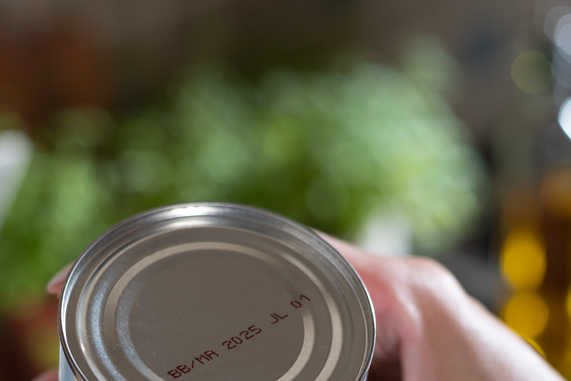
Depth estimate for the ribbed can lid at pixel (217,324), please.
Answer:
401 millimetres.
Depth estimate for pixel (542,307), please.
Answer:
839 millimetres.
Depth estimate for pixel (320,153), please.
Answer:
794 millimetres.
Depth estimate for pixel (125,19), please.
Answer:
897 millimetres.
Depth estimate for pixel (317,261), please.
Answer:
417 millimetres.
